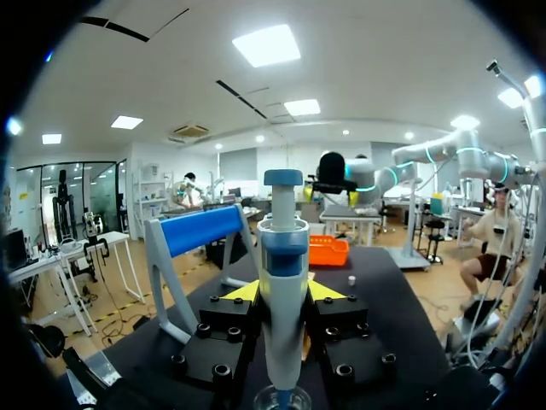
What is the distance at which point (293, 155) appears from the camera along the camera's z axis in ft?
18.009

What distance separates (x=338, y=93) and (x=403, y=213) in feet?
13.572

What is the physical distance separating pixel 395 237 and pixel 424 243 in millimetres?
759

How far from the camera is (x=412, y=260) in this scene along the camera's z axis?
6.438 ft

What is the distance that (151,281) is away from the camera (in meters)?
0.272

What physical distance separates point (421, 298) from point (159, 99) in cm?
433.5

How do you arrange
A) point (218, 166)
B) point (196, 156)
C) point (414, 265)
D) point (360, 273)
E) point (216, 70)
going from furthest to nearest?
1. point (218, 166)
2. point (196, 156)
3. point (414, 265)
4. point (216, 70)
5. point (360, 273)

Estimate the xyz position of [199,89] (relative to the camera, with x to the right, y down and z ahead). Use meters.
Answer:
(-1.209, -1.826, 2.010)

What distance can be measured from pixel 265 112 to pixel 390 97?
242.0 cm

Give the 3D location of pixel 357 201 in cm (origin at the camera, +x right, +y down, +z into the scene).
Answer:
(26.7, -4.2, 59.2)

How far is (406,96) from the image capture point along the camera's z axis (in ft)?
6.645

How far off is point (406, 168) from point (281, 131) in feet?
13.255

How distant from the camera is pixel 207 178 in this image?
6141mm

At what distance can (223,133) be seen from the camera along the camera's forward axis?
4267mm

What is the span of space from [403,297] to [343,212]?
6.183 feet

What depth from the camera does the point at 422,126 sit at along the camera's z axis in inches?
115.09

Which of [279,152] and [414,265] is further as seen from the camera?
[279,152]

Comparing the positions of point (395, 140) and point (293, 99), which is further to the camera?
point (395, 140)

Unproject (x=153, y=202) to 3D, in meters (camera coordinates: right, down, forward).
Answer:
(-3.329, -0.269, 3.895)

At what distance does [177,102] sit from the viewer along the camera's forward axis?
2.238 metres

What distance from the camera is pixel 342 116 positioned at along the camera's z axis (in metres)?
3.425

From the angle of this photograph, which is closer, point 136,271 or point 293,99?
point 136,271

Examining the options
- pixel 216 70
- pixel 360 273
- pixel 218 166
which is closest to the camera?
pixel 360 273
